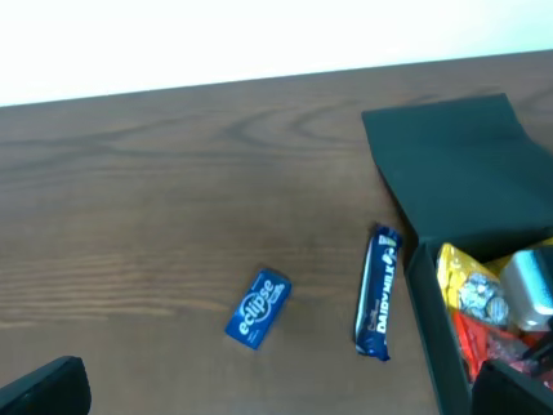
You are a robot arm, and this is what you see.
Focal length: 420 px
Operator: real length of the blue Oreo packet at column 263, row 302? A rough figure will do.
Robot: 0.08m
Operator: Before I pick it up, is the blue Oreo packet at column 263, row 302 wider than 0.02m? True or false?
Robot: true
